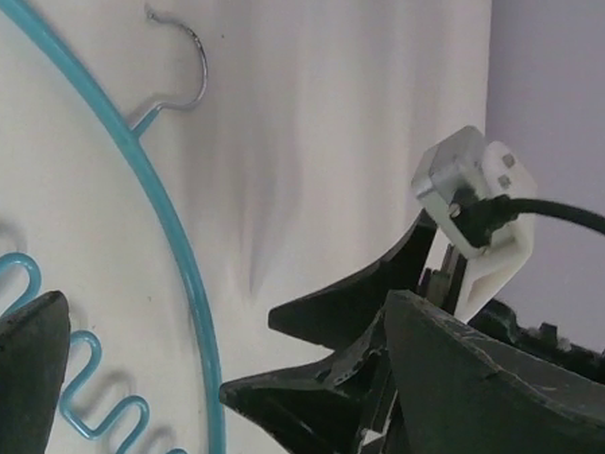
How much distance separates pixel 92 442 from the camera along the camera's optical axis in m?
0.261

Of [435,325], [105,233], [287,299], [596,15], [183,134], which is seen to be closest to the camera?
[435,325]

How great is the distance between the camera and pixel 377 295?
1.045 ft

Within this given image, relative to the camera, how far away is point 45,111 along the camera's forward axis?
23.5 cm

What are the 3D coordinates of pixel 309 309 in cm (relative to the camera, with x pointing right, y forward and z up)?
(0.3, 34.4, -4.8)

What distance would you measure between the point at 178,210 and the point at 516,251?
0.168 metres

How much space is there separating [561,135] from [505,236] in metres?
0.668

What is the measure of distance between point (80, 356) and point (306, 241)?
0.206 m

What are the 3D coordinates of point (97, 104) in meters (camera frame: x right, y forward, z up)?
(-0.095, 0.258, 0.057)

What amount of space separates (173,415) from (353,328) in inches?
4.40

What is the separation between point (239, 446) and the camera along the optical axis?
1.188 feet

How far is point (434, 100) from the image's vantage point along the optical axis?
2.127 ft

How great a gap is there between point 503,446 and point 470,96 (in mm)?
728

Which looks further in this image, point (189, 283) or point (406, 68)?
point (406, 68)

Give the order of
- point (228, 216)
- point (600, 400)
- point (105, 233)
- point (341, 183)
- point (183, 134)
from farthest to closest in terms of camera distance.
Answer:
point (341, 183), point (228, 216), point (183, 134), point (105, 233), point (600, 400)

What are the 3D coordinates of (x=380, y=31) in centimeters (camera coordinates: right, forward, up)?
(6.7, 52.5, 17.3)

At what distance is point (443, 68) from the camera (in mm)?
673

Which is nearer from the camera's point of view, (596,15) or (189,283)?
(189,283)

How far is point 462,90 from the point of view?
735mm

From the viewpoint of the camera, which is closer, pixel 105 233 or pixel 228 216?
pixel 105 233

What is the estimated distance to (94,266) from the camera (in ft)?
0.852

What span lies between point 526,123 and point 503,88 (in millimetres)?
62

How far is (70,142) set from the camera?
0.247 m
